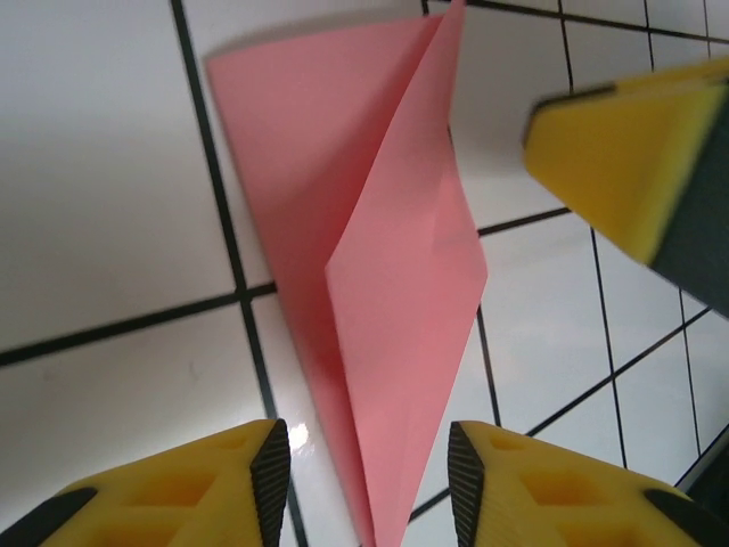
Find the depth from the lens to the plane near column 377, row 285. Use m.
approximately 0.164 m
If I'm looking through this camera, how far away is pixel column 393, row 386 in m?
approximately 0.167 m
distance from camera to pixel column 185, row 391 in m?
approximately 0.128 m
